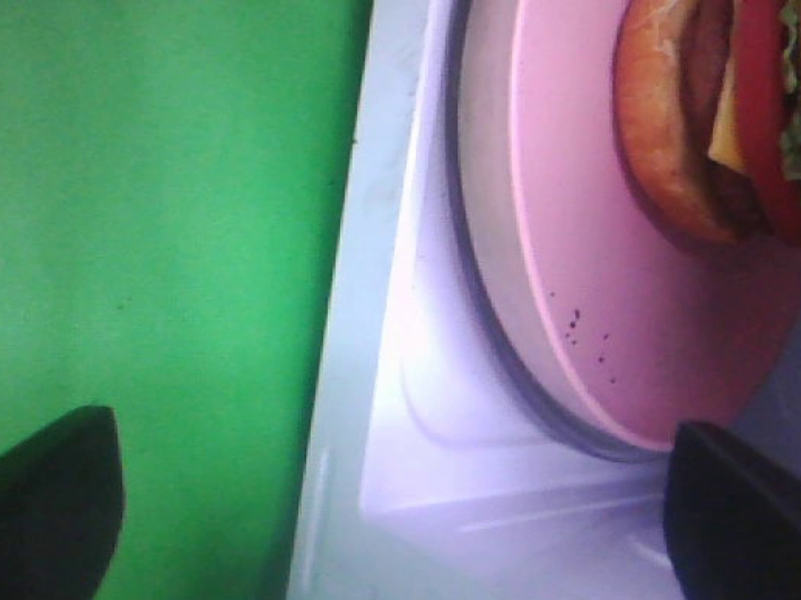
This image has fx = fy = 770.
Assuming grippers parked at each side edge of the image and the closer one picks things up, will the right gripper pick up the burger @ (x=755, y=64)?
Yes.
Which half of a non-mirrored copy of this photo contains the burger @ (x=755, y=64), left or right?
Right.
